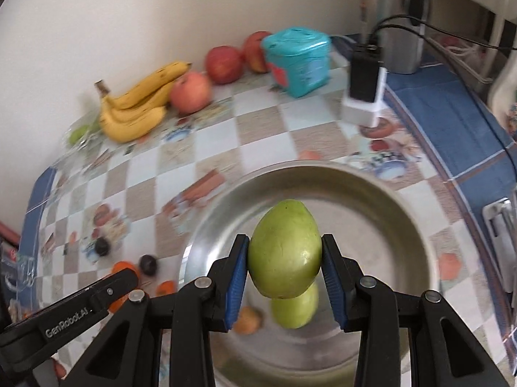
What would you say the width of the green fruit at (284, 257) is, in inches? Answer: Looks like 1.4 in.
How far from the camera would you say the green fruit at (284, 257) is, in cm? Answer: 9.6 cm.
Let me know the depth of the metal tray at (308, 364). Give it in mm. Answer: The depth is 151 mm.
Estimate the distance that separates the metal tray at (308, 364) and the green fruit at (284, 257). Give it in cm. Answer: Approximately 14.1 cm.
